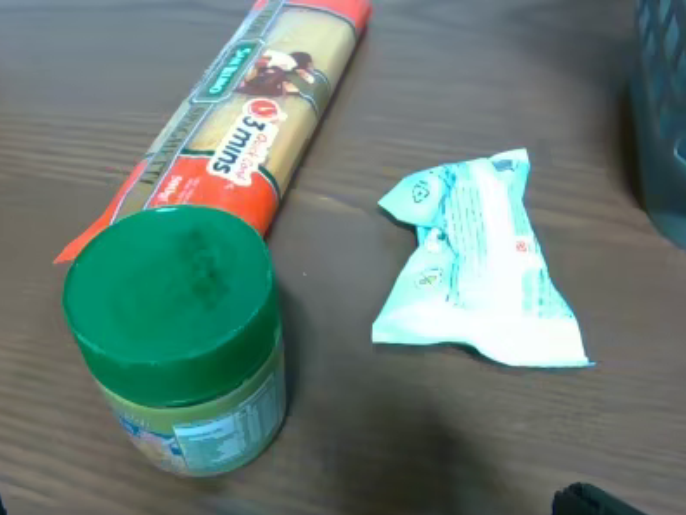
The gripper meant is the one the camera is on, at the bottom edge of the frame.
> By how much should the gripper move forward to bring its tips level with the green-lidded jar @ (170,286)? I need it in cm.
8.6
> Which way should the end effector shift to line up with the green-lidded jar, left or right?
left
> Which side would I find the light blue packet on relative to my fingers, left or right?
right
